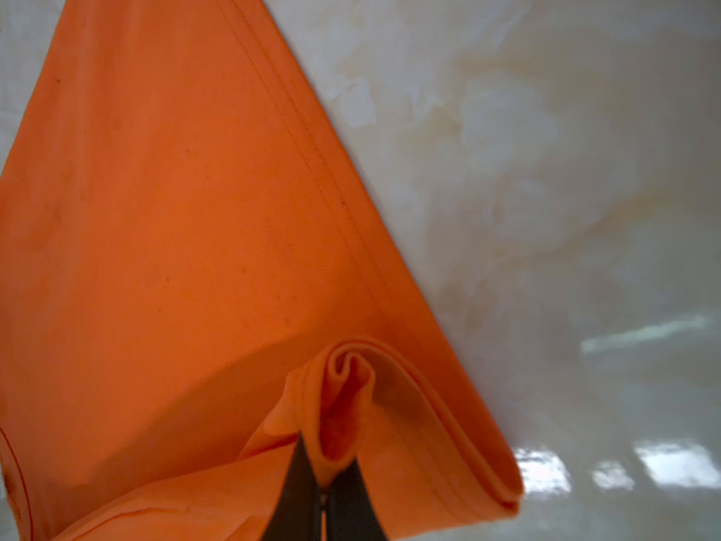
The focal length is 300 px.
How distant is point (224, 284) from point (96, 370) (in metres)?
0.153

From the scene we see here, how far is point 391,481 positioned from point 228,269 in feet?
0.374

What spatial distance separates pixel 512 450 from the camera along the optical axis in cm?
11.4

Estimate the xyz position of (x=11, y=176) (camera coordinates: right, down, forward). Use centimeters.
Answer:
(-30.4, -7.6, 22.7)

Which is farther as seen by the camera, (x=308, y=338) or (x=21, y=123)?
(x=21, y=123)

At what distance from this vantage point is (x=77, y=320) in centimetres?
21.0

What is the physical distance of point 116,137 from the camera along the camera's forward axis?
16.9cm

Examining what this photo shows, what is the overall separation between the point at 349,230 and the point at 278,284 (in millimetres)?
43

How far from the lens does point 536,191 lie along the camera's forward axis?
0.102m

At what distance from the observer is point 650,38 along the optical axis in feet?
0.291

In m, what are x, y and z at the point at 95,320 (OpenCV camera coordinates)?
(-0.192, 0.034, 0.199)

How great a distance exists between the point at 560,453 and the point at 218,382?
15.1 centimetres

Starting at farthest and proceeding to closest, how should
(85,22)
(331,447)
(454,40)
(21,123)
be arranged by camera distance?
(21,123)
(85,22)
(454,40)
(331,447)

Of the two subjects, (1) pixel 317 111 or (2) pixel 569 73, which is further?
(1) pixel 317 111

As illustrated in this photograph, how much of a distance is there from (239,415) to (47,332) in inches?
8.59

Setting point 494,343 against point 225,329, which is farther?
point 225,329

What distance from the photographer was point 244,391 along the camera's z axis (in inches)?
6.07

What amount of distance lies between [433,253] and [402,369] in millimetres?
42

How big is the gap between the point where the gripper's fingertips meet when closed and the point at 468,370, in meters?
0.055

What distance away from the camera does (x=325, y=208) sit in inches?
4.96

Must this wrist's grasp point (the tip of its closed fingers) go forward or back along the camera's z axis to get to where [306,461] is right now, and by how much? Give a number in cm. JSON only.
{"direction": "back", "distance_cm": 2.4}

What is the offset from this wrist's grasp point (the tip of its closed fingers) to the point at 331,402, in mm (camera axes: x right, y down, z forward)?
(0, -5, 9)

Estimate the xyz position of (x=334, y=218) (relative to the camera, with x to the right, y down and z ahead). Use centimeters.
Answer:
(-1.2, -2.0, 12.5)

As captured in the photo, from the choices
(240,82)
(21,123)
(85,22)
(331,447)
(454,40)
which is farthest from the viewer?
(21,123)

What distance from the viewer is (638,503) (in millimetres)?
103

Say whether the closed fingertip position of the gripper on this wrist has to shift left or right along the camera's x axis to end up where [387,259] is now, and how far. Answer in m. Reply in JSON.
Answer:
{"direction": "right", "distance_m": 0.020}

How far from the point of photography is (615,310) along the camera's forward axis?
9.9 centimetres
